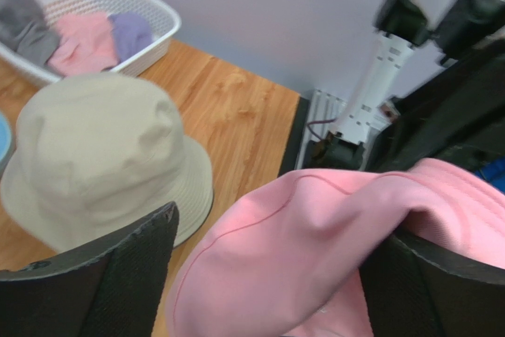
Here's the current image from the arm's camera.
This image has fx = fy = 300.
L/R offset from the gripper to the beige brim = left 27.1 cm
TCP advance needed to reach the beige brim = 10.4 cm
jaw tips to the beige hat forward along the tool axis = 12.2 cm
